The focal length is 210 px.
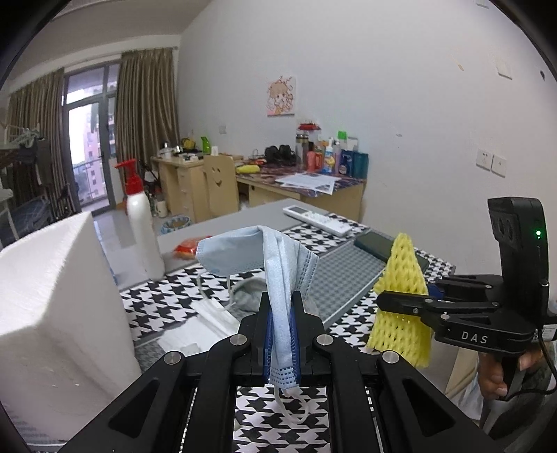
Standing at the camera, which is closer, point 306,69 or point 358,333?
point 358,333

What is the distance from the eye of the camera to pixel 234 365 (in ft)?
0.22

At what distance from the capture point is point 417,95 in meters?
0.69

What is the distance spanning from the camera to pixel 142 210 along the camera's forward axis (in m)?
0.26

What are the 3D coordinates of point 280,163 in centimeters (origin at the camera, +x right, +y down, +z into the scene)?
(0.8, -48.5, 127.0)

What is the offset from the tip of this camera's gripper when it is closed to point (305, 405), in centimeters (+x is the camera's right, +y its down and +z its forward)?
(2.4, 11.8, 2.7)

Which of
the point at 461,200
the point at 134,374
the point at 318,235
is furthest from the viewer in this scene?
the point at 461,200

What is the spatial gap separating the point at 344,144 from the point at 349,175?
0.606 ft

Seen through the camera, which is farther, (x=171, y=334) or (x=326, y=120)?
(x=326, y=120)

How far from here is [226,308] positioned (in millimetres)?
259

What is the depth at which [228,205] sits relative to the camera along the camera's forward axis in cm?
115.6

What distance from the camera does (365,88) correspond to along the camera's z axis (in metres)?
0.87

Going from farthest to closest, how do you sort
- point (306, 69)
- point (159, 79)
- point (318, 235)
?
point (159, 79) → point (306, 69) → point (318, 235)

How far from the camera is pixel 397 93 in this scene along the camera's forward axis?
2.505ft

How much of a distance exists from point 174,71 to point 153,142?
1.33m

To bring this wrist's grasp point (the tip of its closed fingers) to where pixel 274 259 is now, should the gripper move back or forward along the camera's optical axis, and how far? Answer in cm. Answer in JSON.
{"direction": "back", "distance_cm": 2.1}

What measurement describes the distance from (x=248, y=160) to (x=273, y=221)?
1.02 metres

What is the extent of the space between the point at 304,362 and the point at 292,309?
1.34 inches

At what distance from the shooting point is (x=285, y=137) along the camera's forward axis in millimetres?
1410

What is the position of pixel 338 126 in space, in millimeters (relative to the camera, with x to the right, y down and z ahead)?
(347, -676, 1089)

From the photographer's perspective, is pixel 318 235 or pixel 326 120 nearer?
pixel 318 235

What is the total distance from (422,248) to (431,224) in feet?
0.48

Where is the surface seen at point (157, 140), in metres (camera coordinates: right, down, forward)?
(-1.967, -1.635, 2.766)

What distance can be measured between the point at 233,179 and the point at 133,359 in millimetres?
974

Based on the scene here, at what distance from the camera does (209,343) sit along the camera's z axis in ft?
0.70

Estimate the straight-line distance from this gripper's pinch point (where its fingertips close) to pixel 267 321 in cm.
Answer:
4.0

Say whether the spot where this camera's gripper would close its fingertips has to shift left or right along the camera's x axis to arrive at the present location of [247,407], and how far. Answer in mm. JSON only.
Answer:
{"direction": "left", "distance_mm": 30}
